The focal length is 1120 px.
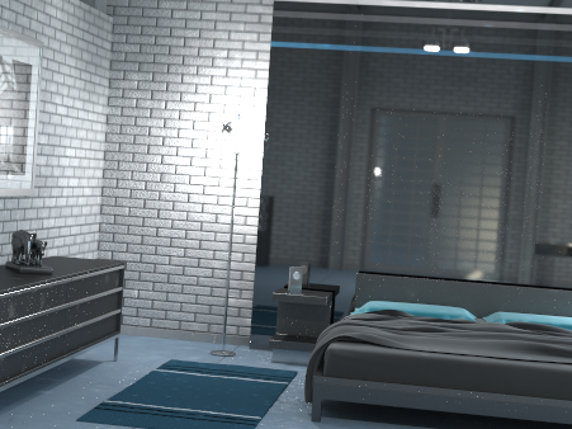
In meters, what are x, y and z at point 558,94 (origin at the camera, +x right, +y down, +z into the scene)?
(2.00, -0.88, 8.29)

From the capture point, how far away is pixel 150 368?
7.51 m

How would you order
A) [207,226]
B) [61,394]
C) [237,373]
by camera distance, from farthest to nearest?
[207,226] > [237,373] > [61,394]

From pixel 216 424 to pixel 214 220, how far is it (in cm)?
308

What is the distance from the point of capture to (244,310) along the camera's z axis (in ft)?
28.9

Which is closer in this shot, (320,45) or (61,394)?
(61,394)

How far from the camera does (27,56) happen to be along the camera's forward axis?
7.10 m

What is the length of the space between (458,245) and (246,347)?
181 centimetres

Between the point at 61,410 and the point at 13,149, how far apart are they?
1803 millimetres

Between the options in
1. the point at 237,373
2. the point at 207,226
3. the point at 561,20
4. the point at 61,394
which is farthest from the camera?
the point at 207,226

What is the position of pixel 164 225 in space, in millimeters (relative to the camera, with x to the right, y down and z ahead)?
(-963, 85, 8878)

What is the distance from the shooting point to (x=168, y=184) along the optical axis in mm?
8862

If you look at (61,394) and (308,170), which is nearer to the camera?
(61,394)

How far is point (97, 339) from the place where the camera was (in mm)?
7256

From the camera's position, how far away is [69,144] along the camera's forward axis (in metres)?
8.07

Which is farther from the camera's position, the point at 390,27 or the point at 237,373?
the point at 390,27

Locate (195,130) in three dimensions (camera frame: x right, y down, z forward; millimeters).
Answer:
(-708, -663, 8822)

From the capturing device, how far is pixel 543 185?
8.32 m

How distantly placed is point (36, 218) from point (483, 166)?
328 cm

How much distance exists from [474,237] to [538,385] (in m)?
2.43

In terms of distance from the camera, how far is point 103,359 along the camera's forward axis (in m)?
7.72

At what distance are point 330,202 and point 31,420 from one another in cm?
342

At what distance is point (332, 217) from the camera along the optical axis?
854cm
